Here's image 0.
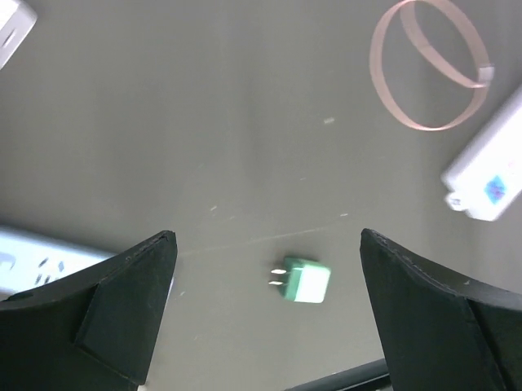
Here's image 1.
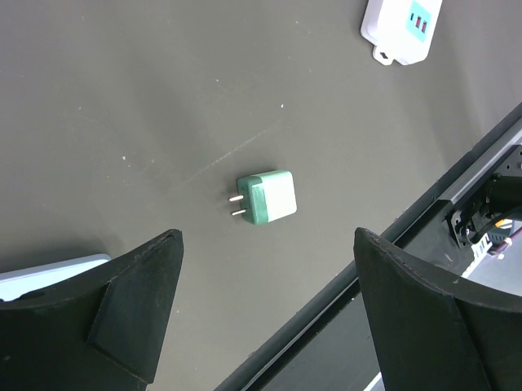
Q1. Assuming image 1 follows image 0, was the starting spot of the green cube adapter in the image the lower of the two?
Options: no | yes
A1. yes

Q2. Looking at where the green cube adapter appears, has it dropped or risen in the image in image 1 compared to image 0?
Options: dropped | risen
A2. risen

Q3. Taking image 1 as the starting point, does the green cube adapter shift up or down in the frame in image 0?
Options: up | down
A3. down

